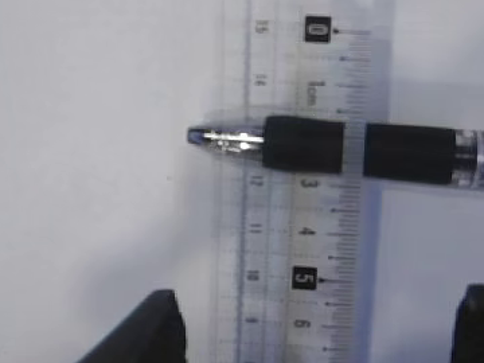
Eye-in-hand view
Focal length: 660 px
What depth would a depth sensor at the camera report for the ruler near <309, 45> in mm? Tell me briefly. 137 mm.
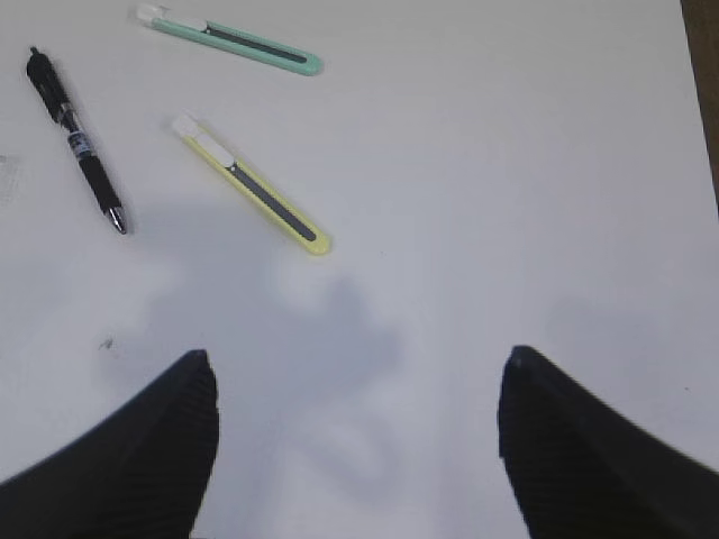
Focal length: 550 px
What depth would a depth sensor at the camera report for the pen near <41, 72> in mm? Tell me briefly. 355 mm.
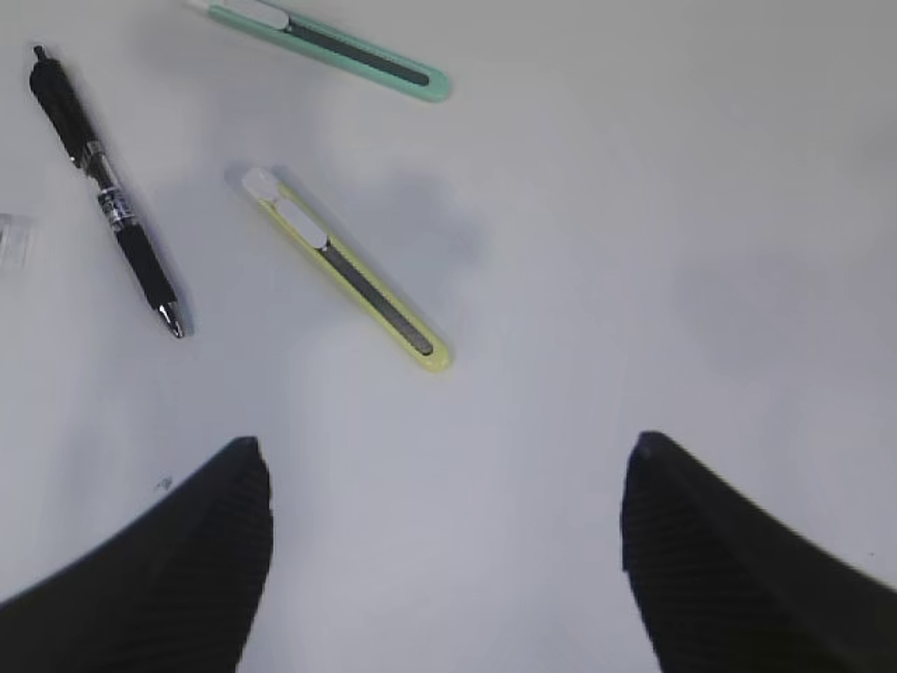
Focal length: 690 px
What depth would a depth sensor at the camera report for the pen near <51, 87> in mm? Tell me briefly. 310 mm.
